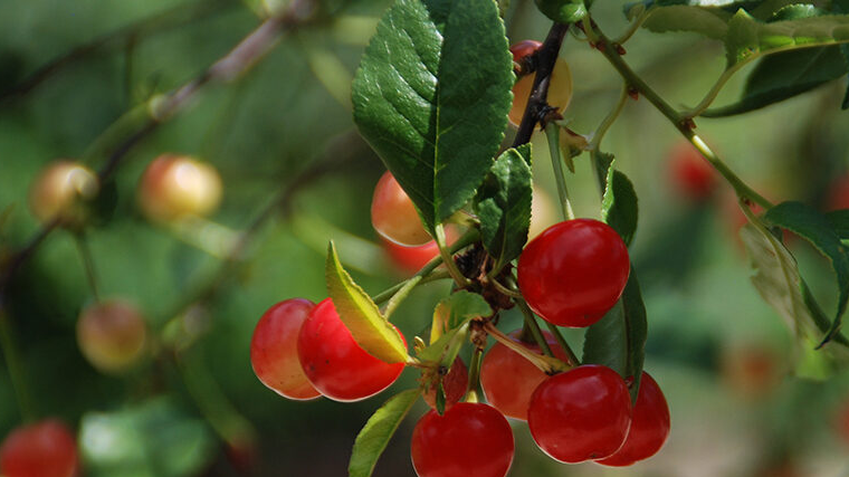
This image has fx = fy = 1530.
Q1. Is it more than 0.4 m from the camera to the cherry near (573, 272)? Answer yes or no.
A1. no

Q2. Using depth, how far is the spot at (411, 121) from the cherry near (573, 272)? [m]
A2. 0.040 m

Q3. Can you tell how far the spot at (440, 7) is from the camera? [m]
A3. 0.270 m

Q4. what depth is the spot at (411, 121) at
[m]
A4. 0.270 m

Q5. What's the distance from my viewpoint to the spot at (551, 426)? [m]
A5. 0.269 m

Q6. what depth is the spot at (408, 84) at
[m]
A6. 0.270 m

